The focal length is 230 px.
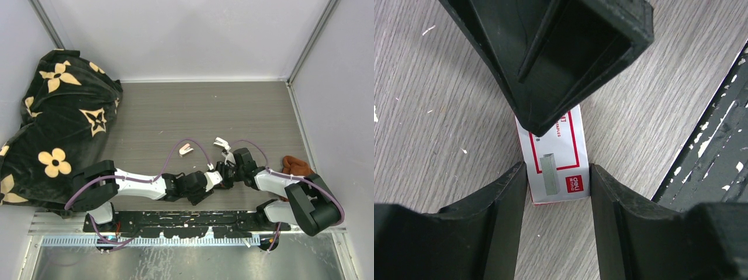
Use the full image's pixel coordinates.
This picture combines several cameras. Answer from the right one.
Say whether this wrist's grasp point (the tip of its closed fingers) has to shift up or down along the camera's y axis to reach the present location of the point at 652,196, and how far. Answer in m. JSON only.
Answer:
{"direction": "down", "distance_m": 0.021}

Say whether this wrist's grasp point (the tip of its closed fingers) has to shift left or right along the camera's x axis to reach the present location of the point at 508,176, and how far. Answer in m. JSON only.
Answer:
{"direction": "left", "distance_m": 0.024}

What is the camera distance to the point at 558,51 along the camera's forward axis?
0.078 meters

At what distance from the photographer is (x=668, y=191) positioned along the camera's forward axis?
0.510ft

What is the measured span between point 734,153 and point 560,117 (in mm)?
126

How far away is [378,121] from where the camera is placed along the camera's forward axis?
147mm

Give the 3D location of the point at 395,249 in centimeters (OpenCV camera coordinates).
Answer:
(-2.6, 1.7, 3.6)

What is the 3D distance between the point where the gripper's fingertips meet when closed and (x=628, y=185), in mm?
49

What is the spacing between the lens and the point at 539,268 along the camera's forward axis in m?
0.167

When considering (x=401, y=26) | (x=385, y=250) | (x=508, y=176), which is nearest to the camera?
(x=385, y=250)

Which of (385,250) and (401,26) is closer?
(385,250)

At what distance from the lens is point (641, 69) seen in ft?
0.461

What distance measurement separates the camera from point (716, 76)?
0.463 feet

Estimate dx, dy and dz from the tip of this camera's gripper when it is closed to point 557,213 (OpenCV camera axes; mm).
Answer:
(-1, 34, 9)

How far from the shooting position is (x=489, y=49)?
85 mm

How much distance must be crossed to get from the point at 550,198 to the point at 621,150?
55 mm

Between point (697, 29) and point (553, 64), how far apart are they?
0.108m

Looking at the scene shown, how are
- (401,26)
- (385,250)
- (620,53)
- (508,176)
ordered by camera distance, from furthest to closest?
(401,26), (508,176), (620,53), (385,250)

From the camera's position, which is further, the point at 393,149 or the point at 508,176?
the point at 393,149

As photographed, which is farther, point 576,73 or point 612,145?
point 612,145

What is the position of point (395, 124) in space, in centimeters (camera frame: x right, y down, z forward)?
(-10.8, -1.1, 14.7)

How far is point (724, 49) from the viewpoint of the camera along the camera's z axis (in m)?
0.138

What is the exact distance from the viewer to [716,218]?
3.4 centimetres

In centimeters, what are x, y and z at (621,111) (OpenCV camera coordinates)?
(3.8, -1.9, 14.5)

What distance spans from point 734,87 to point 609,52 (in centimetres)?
11.9

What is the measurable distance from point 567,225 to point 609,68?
0.404 ft

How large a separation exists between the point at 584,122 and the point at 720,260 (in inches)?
4.62
